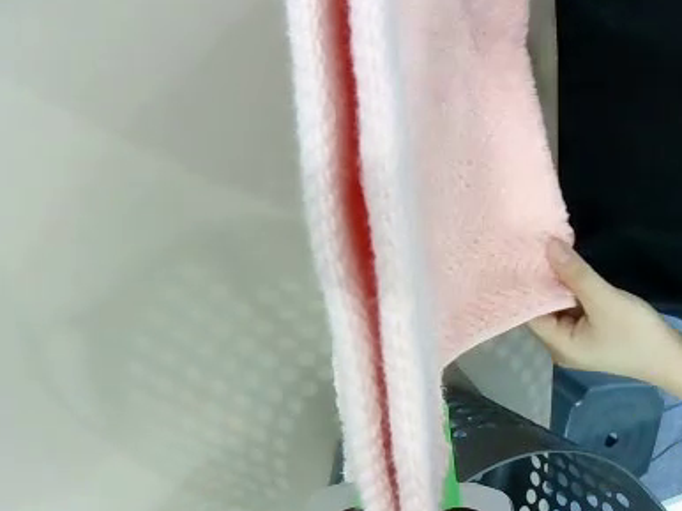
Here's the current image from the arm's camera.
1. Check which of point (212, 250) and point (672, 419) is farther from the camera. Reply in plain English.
For point (212, 250) versus point (672, 419), the deeper object is point (672, 419).
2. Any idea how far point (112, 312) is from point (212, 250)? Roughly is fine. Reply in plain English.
The actual distance between point (112, 312) and point (212, 250) is close to 98mm.
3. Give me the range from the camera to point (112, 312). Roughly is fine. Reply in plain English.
The depth at point (112, 312) is 503mm.
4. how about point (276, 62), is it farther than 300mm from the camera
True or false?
true
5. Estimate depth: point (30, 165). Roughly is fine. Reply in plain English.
From the viewpoint of this photo, point (30, 165) is 467mm away.
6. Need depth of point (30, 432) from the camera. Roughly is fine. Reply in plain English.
From the viewpoint of this photo, point (30, 432) is 503mm away.
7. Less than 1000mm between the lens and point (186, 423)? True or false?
true
